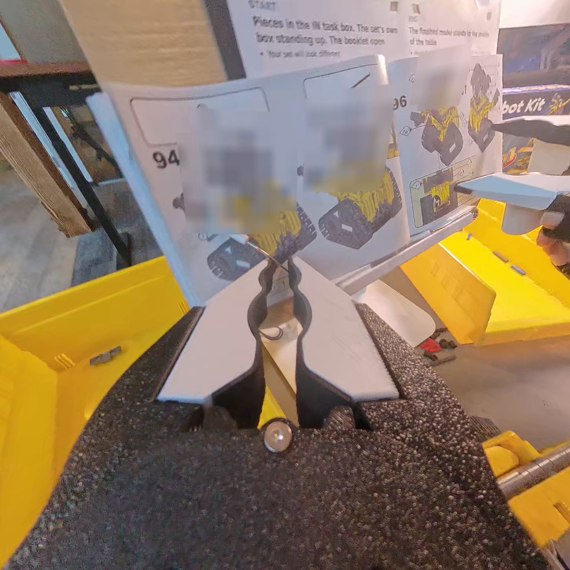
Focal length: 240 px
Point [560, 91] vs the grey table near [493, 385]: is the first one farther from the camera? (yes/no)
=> Yes
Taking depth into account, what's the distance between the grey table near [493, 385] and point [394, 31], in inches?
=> 13.9
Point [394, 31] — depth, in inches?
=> 6.7
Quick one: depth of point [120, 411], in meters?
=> 0.060
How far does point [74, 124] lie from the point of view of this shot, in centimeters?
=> 285.1
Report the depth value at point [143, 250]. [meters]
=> 1.794
